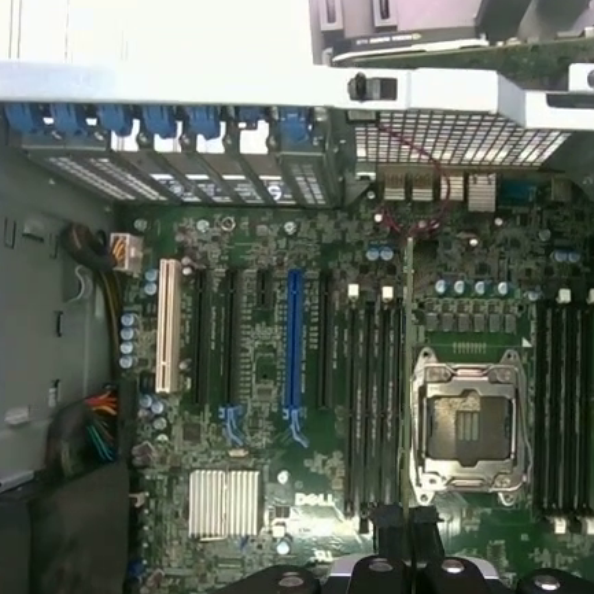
Input: Looking at this image, is the CPU socket placed to the right or the left of the finned silver heatsink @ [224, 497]?
Output: right
Input: Quick one: in the image, is the finned silver heatsink right of the motherboard @ [386, 349] or left of it?
Output: left
Input: Considering the gripper fingers open to 2 cm, is the finned silver heatsink narrow enough to fit between them? (yes/no)
Output: No.
